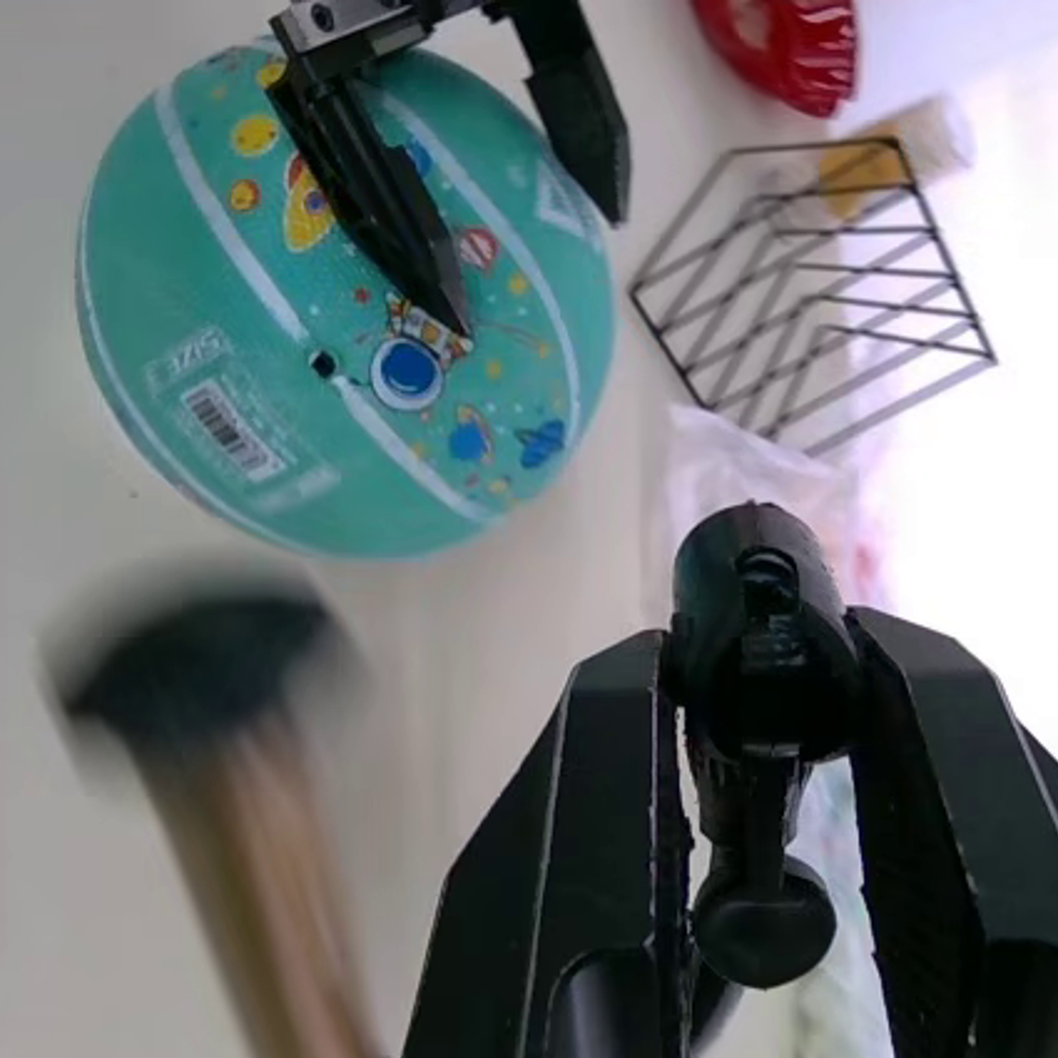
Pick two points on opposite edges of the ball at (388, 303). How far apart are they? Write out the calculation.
Real size: about 16.4 cm
Opposite edges: (78, 288), (613, 315)
Size in the image = sqrt((613 - 78)^2 + (315 - 288)^2) = 536 px
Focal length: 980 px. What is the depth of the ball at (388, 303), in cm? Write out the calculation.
Depth = focal length * real size / size in the image = 980 * 16.4 / 536 = 30.0 cm
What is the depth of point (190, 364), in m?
0.280
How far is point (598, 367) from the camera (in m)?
0.335
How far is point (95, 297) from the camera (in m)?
0.288
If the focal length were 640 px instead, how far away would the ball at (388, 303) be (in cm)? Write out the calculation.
Depth = focal length * real size / size in the image = 640 * 16.4 / 536 = 19.6 cm
